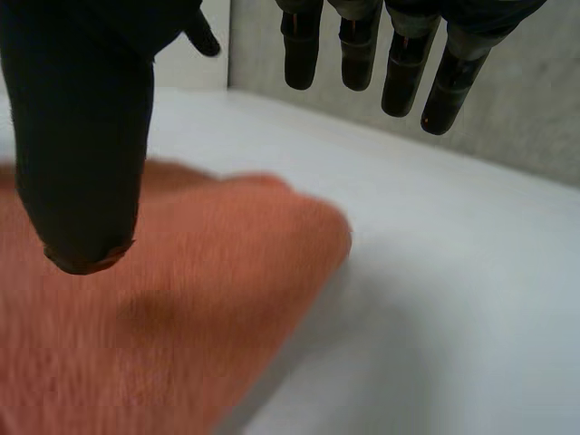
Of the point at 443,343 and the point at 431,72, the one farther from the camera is the point at 431,72.
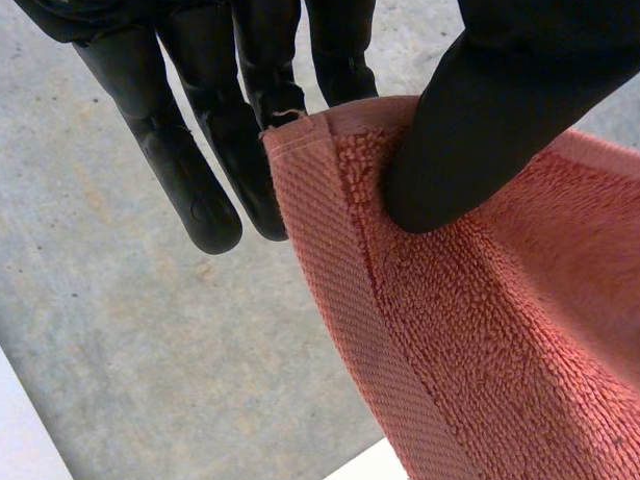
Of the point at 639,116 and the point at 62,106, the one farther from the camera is the point at 639,116.
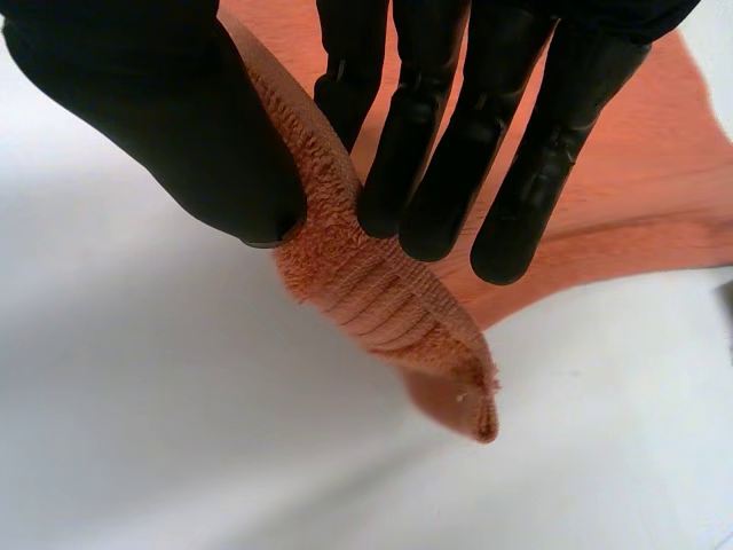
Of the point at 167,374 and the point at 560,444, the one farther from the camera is the point at 560,444.
